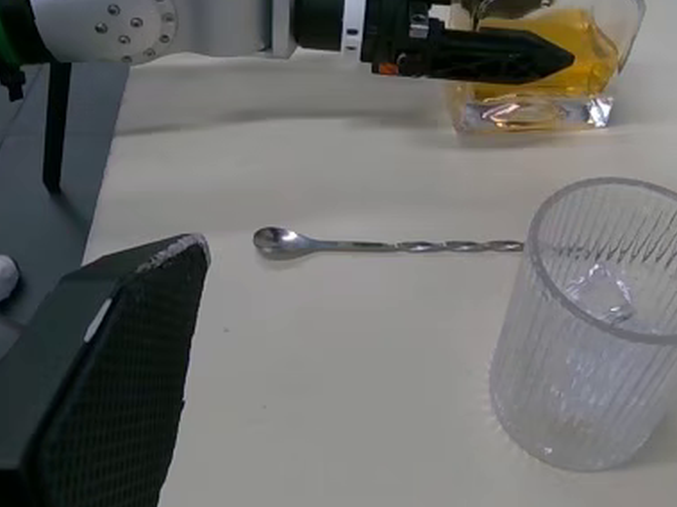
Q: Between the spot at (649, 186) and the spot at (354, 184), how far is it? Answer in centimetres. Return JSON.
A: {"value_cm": 16}
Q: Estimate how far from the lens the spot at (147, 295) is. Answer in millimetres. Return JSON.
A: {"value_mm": 81}
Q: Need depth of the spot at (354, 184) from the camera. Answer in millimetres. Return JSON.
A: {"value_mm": 367}
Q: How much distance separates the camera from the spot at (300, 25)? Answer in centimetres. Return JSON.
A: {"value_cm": 35}
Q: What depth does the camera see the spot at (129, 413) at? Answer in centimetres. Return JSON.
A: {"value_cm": 8}
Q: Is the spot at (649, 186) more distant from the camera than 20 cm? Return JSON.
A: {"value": true}
